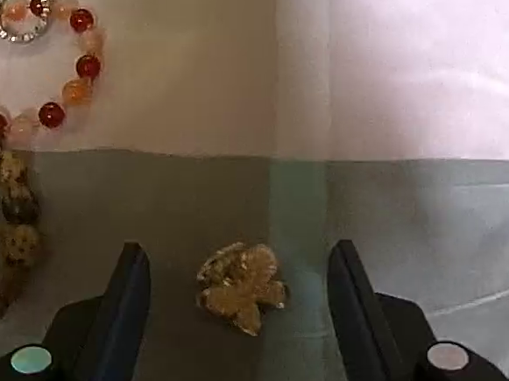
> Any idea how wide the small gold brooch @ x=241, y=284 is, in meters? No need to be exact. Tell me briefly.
The small gold brooch @ x=241, y=284 is approximately 0.02 meters in width.
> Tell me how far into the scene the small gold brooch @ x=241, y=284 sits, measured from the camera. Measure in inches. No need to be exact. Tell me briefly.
From the lens, the small gold brooch @ x=241, y=284 is about 5 inches away.
